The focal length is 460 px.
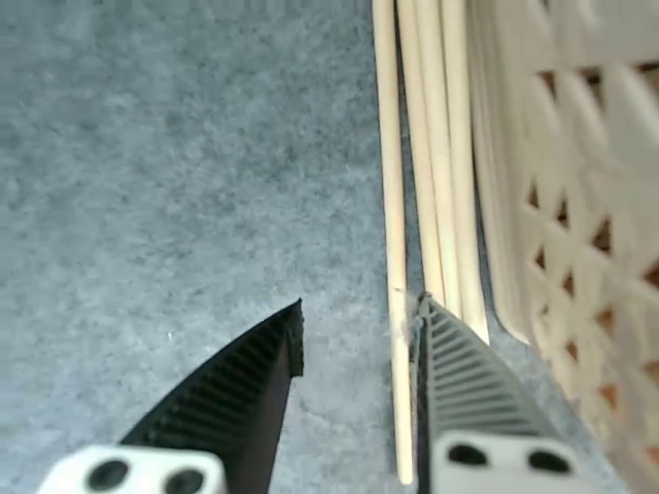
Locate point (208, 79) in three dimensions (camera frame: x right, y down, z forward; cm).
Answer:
(-3.4, -4.7, 13.2)

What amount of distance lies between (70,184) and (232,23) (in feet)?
0.230

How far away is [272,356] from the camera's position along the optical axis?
0.365 ft

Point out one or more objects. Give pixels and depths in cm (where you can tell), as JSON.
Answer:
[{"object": "basket", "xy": [577, 206]}, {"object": "outermost stick", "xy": [391, 206], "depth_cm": 13.7}]

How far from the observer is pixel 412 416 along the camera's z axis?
15.9cm

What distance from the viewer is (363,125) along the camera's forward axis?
13.3 centimetres

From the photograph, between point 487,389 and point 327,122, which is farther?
point 327,122

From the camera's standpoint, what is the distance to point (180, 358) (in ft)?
0.530

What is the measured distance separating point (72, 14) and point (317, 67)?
6.9 centimetres

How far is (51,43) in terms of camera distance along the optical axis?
0.430 ft

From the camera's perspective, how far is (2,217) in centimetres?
15.0

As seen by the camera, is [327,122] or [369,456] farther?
[369,456]

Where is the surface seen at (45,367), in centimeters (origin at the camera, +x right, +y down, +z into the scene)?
(-10.2, 4.4, 16.7)

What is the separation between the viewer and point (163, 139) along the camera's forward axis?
0.453 ft

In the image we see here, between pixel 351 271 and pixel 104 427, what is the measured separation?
0.366 ft

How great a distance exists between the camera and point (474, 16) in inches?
4.61

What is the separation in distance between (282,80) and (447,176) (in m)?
0.053

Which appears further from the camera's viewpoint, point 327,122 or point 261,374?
point 327,122
